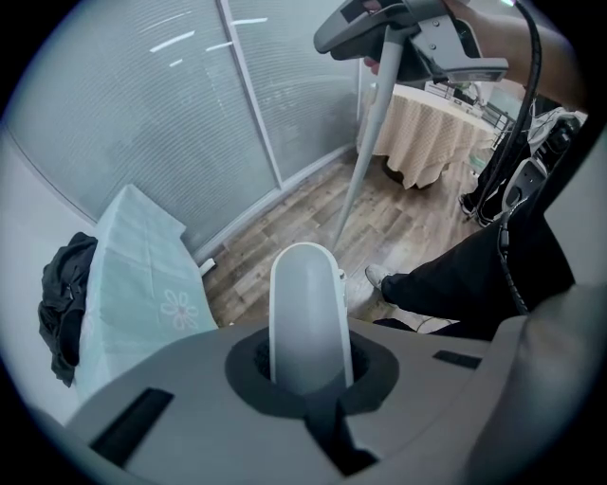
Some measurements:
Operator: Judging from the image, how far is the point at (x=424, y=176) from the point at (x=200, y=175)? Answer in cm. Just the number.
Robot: 142.3
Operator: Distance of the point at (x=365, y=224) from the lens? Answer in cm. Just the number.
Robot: 97.7
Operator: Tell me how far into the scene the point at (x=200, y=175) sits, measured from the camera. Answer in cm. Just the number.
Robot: 67.8
